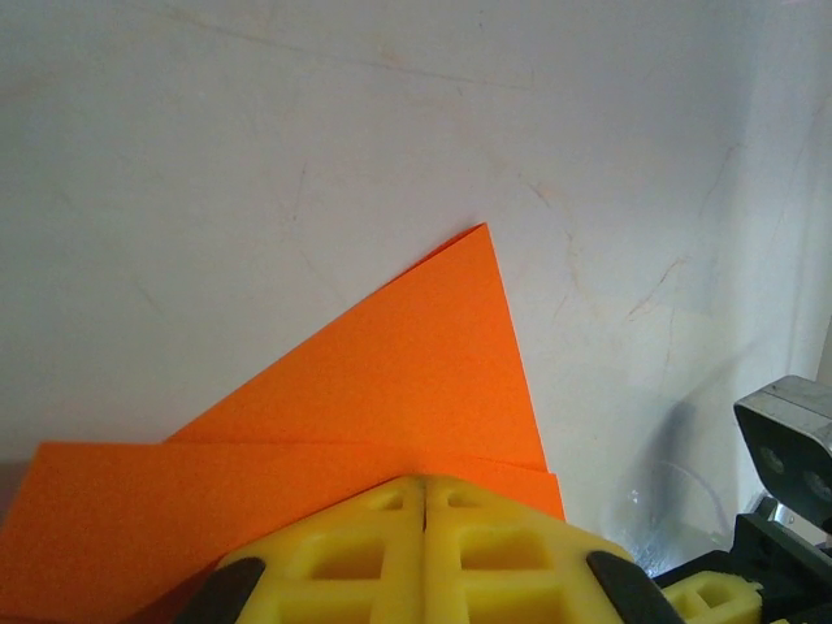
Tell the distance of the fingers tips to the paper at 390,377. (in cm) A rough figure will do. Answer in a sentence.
The paper at 390,377 is located 3 cm from the end effector's fingertips.
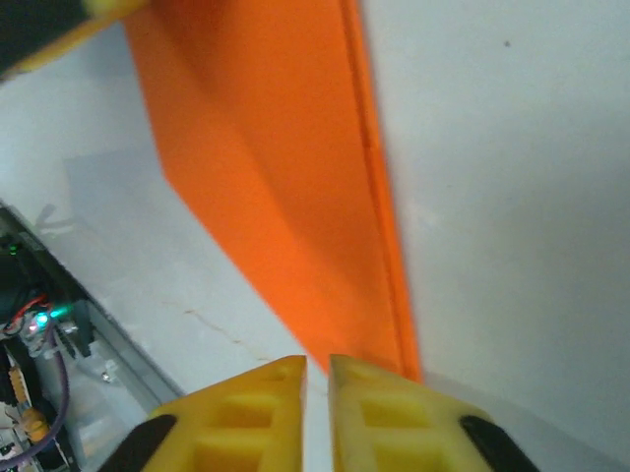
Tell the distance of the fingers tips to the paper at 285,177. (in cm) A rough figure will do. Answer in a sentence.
The paper at 285,177 is located 5 cm from the end effector's fingertips.
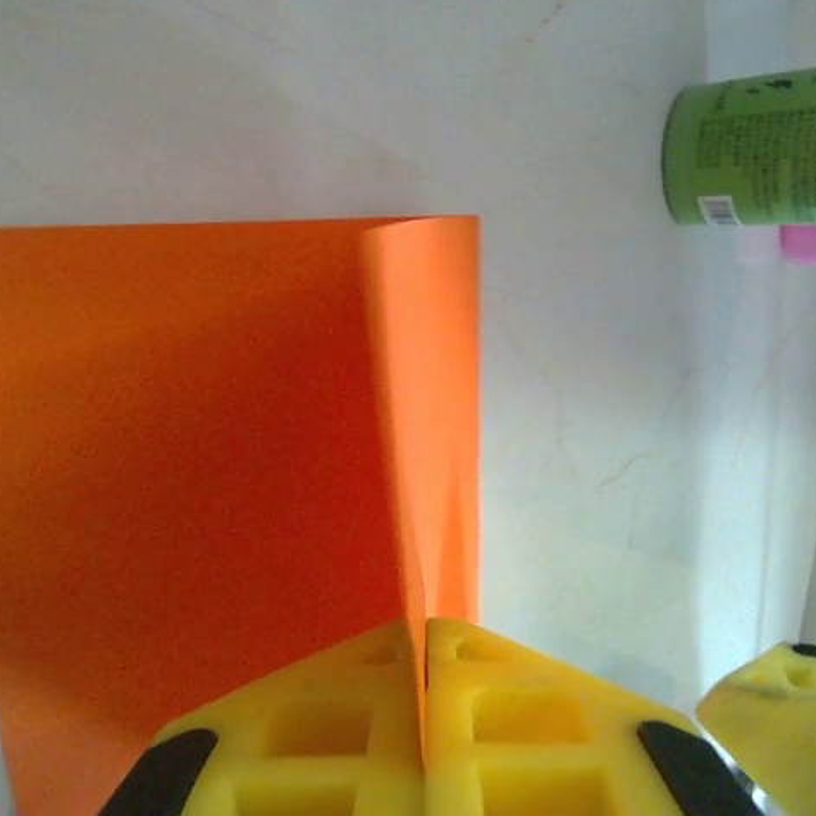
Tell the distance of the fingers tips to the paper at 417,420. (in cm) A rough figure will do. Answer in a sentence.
The paper at 417,420 is located 6 cm from the end effector's fingertips.
